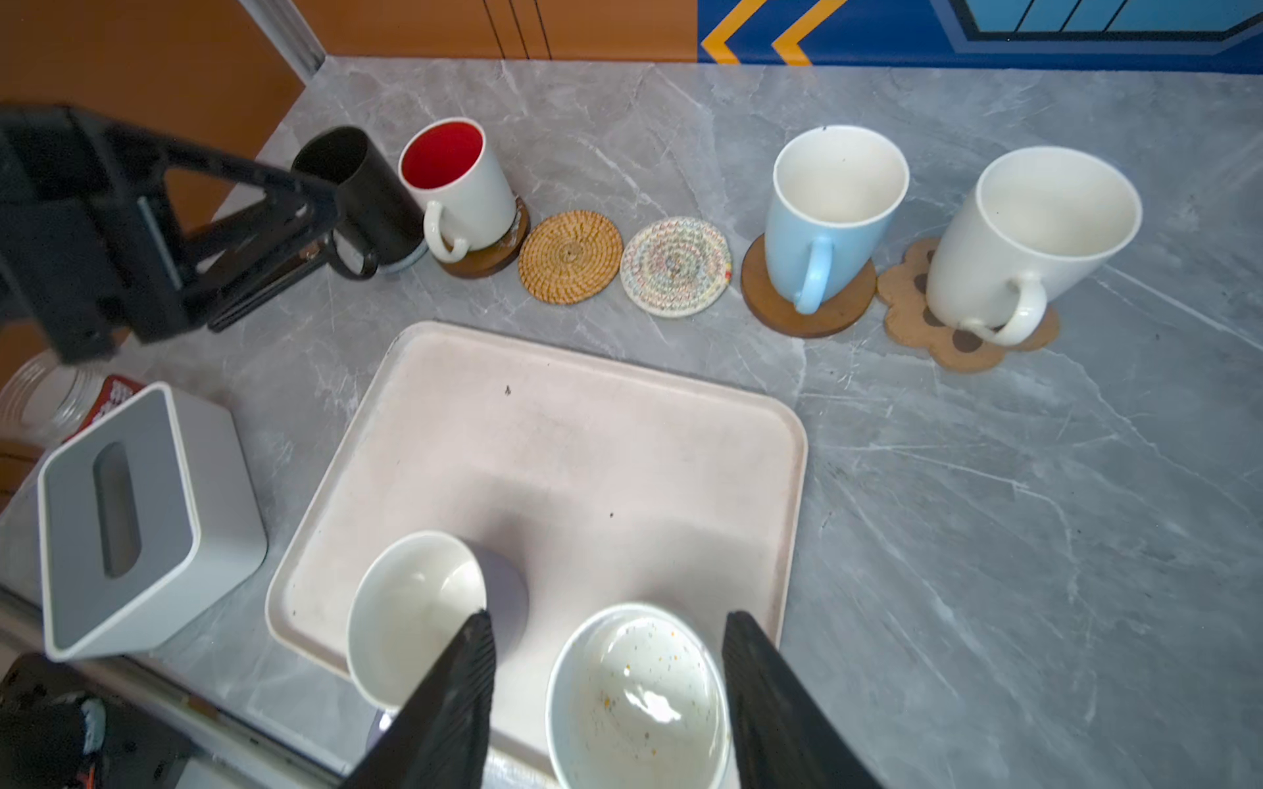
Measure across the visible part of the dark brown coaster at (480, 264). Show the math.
Real size ≈ 9.3 cm
Edges: (458, 277), (529, 218)
Size in pixels = √((529 − 458)² + (277 − 218)²) = 92 px
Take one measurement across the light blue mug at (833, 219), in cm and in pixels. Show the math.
Real size ≈ 8.1 cm
Edges: (773, 186), (877, 244)
Size in pixels = √((877 − 773)² + (244 − 186)²) = 119 px
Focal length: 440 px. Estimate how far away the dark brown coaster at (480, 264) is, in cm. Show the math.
Depth = focal length × real size / size in pixels = 440 × 9.3 / 92 = 44.5 cm
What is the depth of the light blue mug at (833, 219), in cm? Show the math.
Depth = focal length × real size / size in pixels = 440 × 8.1 / 119 = 29.9 cm
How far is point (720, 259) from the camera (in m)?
0.410
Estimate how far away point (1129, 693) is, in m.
0.257
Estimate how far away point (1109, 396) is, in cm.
31.7
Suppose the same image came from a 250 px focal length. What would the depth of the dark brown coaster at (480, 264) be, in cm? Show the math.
Depth = focal length × real size / size in pixels = 250 × 9.3 / 92 = 25.3 cm
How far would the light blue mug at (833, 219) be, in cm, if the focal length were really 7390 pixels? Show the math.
Depth = focal length × real size / size in pixels = 7390 × 8.1 / 119 = 503.0 cm
